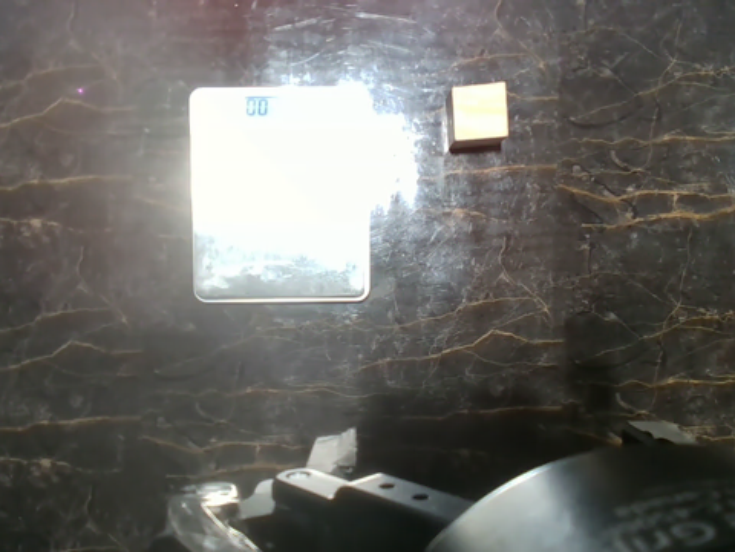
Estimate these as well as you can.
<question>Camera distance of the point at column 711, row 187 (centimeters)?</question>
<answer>~42.1 centimeters</answer>
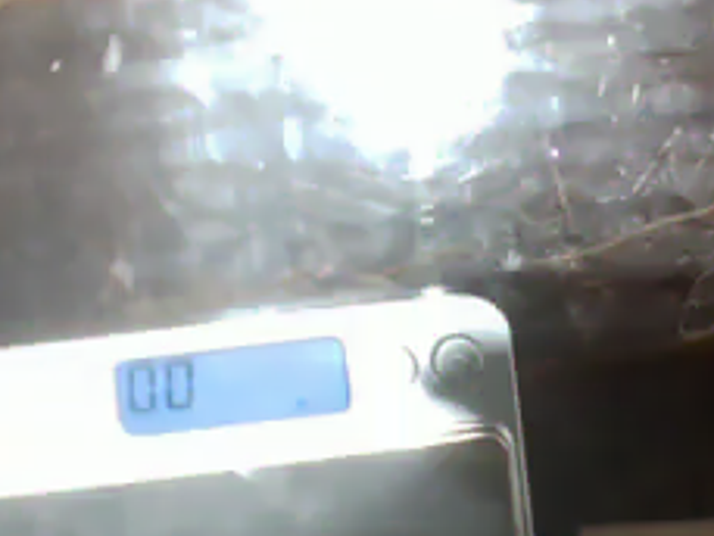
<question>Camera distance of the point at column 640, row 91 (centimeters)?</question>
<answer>~26.3 centimeters</answer>
